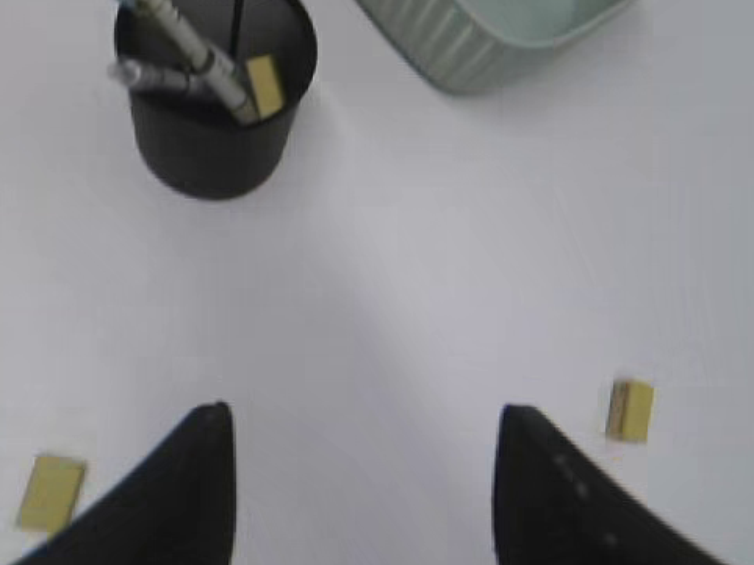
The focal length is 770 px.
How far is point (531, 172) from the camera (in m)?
0.45
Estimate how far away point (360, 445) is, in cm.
39.0
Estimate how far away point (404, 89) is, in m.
0.44
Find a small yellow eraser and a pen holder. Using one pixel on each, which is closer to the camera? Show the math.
Small yellow eraser: at (631, 413), depth ~ 41.3 cm
Pen holder: at (207, 155), depth ~ 34.3 cm
Depths: 34.3 < 41.3
Closer: pen holder
